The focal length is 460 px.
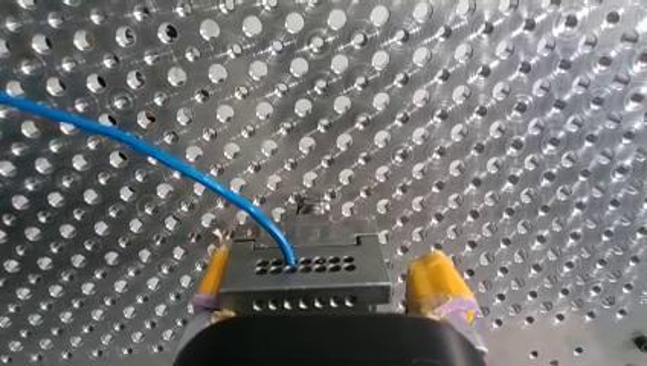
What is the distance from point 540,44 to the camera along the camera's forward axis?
0.22 metres

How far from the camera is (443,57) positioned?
0.22 m

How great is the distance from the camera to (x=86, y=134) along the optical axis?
0.781 ft

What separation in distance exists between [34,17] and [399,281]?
0.23 meters

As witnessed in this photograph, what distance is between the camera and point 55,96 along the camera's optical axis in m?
0.23

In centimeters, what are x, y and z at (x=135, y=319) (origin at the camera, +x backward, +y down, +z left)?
(-28.8, 7.7, 11.9)

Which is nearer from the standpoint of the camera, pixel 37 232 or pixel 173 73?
pixel 173 73

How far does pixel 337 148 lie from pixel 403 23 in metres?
0.07

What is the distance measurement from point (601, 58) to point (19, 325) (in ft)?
1.20

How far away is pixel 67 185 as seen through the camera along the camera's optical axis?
0.821ft

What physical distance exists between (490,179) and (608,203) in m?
0.07

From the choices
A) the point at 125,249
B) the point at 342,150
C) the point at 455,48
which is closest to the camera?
the point at 455,48

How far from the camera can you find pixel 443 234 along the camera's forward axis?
0.27 metres

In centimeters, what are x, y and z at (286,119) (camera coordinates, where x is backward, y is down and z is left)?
(-23.6, -3.9, 2.0)

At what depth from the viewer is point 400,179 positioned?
0.25 meters

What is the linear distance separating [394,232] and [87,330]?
204 mm

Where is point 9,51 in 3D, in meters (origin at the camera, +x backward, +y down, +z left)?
(-0.219, -0.069, 0.150)

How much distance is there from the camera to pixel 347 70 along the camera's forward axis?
22.6 centimetres

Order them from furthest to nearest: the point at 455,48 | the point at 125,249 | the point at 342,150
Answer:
the point at 125,249 → the point at 342,150 → the point at 455,48

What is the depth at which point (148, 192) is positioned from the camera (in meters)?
0.25

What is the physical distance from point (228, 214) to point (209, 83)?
73mm

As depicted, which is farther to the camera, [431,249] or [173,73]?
[431,249]

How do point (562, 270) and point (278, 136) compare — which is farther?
point (562, 270)
